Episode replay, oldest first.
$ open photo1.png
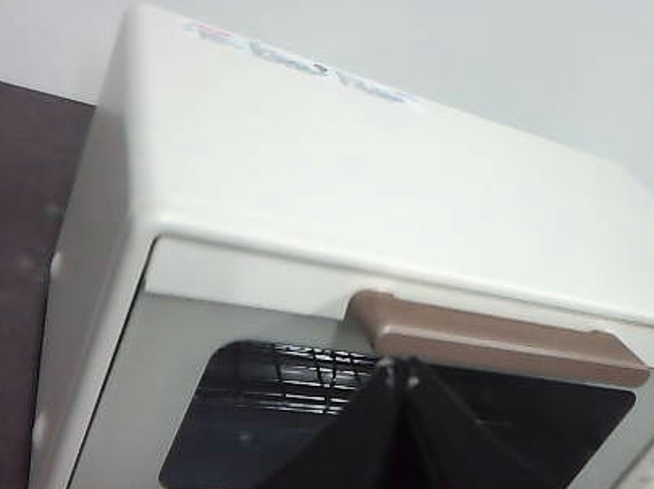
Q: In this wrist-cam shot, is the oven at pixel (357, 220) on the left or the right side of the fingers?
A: left
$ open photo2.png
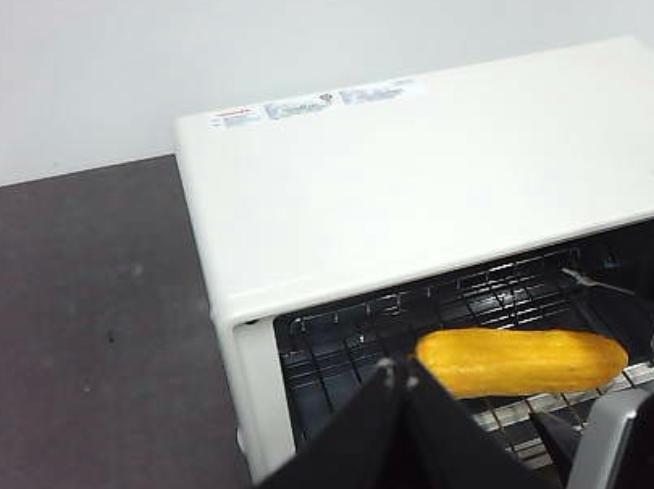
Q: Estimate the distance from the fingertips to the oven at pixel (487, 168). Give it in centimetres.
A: 32.2
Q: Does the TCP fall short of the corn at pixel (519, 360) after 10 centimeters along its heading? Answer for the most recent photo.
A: yes
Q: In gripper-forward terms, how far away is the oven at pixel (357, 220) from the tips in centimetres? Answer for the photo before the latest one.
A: 16.5
